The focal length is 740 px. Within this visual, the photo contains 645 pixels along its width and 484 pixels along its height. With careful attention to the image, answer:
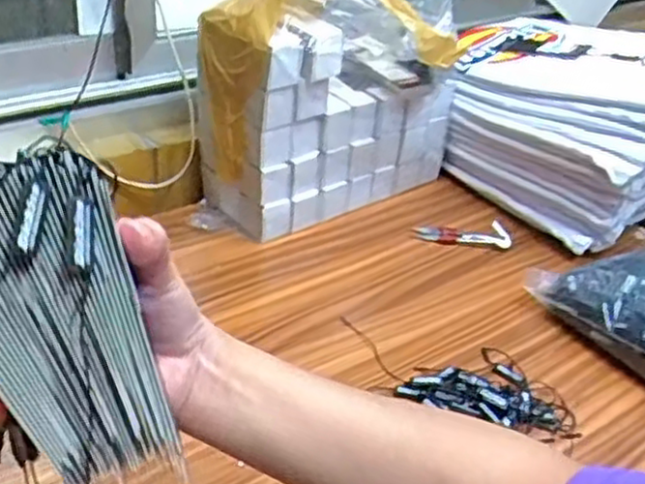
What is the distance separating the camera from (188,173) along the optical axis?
852 mm

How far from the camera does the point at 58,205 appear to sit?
0.876 ft

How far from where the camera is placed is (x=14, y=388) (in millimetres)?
264

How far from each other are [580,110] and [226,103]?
366 millimetres

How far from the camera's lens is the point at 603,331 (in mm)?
676

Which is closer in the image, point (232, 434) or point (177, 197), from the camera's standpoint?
point (232, 434)

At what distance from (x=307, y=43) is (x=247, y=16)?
61 mm

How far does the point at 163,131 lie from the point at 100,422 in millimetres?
632

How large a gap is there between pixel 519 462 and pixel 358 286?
0.382m

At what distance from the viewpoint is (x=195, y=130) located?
2.768 feet

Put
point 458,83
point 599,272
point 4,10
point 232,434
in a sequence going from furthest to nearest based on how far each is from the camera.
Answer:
point 458,83, point 4,10, point 599,272, point 232,434

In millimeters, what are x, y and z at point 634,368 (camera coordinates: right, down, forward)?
(275, 112, 658)

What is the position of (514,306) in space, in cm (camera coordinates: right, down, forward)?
(19.3, 6.5, 74.6)

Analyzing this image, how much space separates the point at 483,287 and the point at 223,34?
1.202ft

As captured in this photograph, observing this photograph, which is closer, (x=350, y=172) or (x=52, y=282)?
(x=52, y=282)

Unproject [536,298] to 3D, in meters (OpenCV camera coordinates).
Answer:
(0.212, 0.056, 0.739)

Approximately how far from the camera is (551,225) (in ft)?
2.756

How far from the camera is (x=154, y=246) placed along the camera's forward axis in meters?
0.293

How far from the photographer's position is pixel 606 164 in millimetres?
749

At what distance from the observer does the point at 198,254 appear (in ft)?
2.517

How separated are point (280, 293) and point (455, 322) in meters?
0.173

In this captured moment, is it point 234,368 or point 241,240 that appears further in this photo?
point 241,240

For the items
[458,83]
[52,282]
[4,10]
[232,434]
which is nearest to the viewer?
[52,282]
